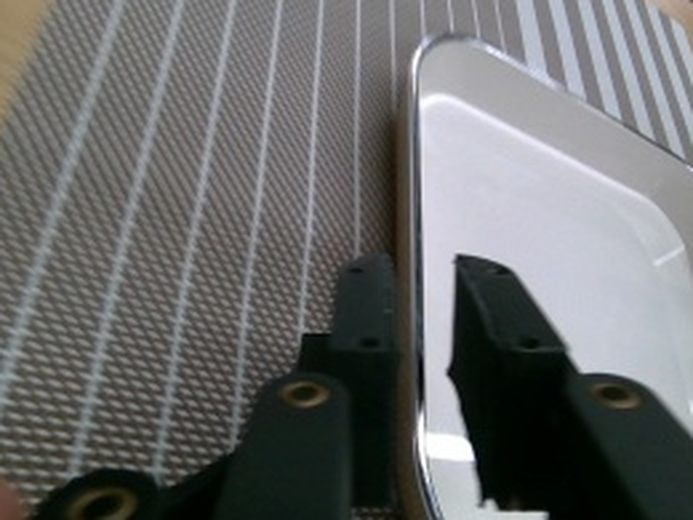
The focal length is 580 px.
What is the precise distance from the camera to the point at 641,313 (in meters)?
0.190

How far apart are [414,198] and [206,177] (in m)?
0.045

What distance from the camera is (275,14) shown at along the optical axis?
0.519 ft

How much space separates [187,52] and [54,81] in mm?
32

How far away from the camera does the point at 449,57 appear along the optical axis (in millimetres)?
167

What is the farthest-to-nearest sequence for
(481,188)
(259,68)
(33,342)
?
(481,188) → (259,68) → (33,342)

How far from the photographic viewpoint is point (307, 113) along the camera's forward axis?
0.149 meters

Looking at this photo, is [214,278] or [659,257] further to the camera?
[659,257]

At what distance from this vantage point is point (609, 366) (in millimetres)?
170

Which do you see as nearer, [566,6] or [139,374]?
[139,374]

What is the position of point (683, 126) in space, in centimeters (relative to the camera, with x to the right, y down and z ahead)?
(16.5, -6.5, 27.6)

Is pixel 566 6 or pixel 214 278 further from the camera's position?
pixel 566 6

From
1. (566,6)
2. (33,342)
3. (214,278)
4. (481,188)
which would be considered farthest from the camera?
(566,6)

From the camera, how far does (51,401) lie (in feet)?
0.308

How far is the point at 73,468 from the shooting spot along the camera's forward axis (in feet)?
0.301

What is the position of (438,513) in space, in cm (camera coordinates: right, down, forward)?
(1.4, 3.9, 8.7)

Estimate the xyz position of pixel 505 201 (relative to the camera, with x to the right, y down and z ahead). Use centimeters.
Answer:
(4.9, -1.8, 17.7)

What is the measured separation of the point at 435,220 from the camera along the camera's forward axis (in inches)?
6.16

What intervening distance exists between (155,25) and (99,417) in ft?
0.293

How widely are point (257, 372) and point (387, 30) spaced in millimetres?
119

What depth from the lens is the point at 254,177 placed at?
0.433ft

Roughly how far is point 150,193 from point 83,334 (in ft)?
0.104
